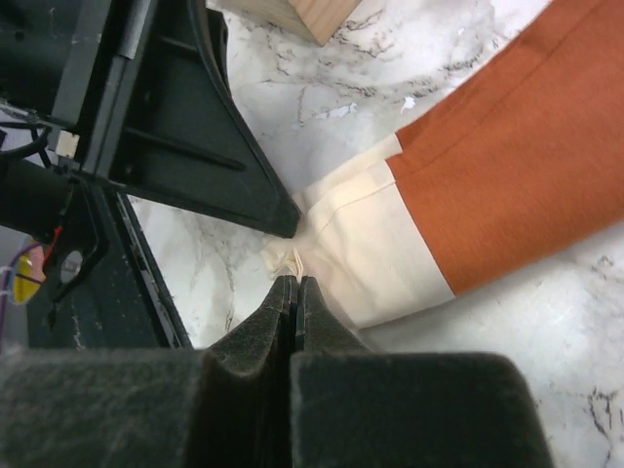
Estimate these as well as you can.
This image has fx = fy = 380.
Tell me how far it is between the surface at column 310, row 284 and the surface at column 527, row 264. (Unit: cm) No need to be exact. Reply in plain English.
Roughly 8 centimetres.

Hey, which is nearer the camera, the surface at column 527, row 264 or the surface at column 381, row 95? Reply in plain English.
The surface at column 527, row 264 is closest.

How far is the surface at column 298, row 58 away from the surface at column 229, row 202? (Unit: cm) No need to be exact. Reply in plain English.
About 14 centimetres, straight-line.

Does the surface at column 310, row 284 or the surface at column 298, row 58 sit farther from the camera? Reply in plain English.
Farther: the surface at column 298, row 58

